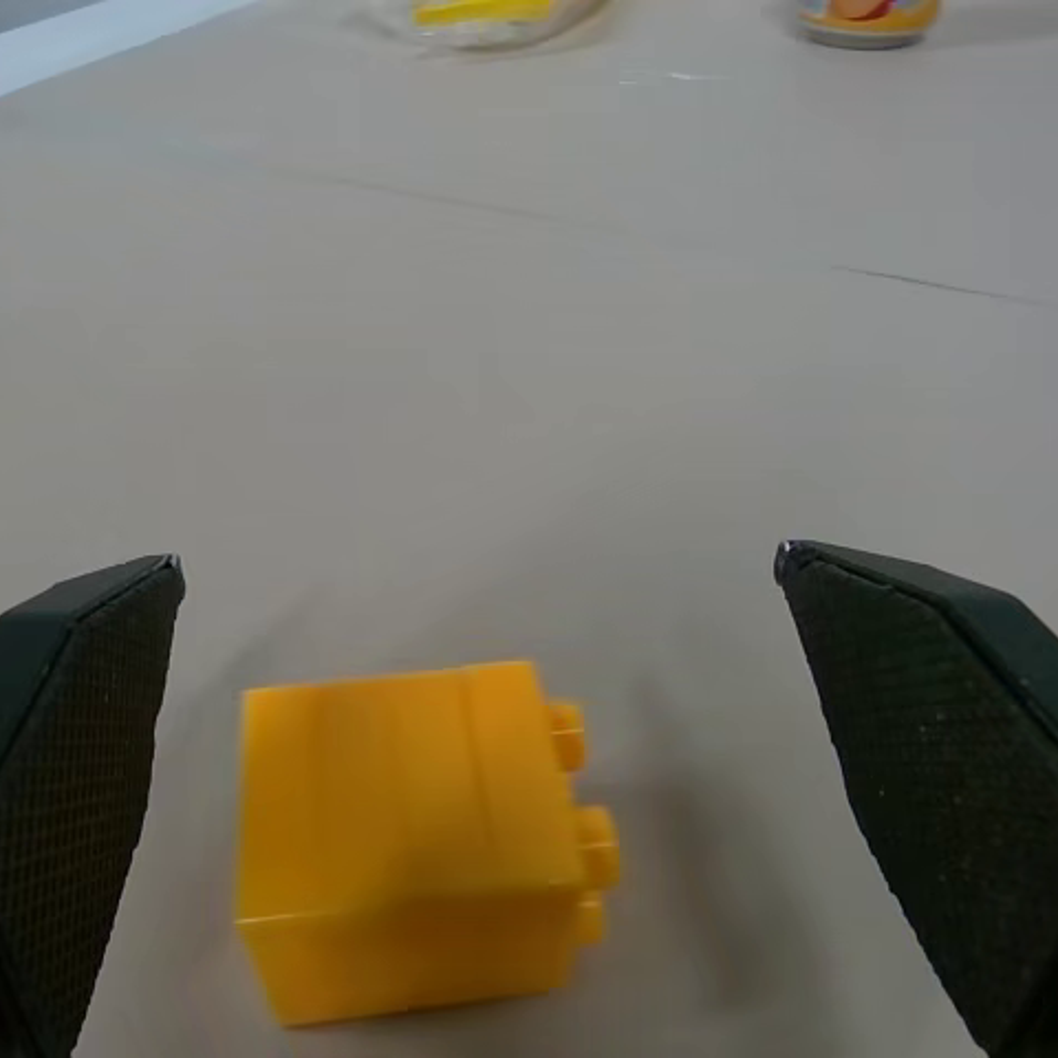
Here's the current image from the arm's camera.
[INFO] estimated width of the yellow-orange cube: 5 centimetres
